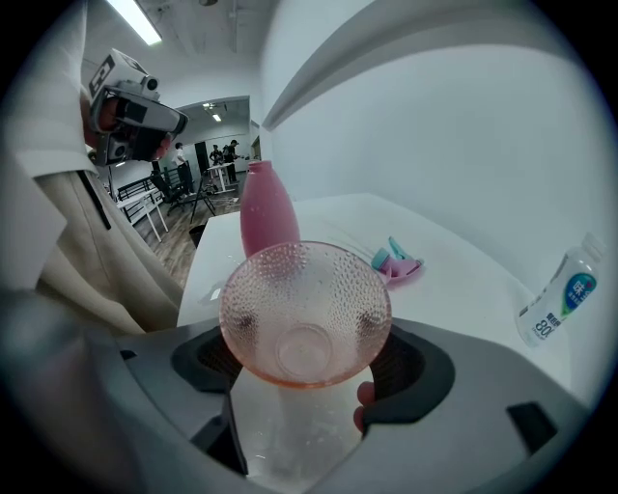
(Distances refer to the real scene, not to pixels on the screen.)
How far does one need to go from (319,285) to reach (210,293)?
17.7 centimetres

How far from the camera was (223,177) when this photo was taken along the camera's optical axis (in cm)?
398.4

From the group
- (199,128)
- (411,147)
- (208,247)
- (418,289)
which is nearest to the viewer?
(418,289)

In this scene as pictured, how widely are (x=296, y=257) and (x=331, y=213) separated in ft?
1.049

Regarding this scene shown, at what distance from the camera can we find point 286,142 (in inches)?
66.12

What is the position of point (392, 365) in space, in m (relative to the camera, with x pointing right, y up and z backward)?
(0.041, -0.056, -0.050)

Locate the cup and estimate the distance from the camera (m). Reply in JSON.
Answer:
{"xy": [303, 315], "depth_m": 0.083}

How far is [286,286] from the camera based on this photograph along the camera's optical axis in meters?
0.087

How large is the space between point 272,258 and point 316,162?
119.8cm

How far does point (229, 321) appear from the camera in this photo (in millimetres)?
62

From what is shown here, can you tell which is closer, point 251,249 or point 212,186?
point 251,249

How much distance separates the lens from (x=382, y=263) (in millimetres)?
199

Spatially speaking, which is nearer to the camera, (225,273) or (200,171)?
(225,273)

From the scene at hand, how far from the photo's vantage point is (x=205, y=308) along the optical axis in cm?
16.3

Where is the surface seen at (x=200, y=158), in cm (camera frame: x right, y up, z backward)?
(-351.9, 293.2, -391.6)

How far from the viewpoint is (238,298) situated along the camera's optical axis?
71mm

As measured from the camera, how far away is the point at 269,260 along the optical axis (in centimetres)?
8.8

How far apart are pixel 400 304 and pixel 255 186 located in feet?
0.738
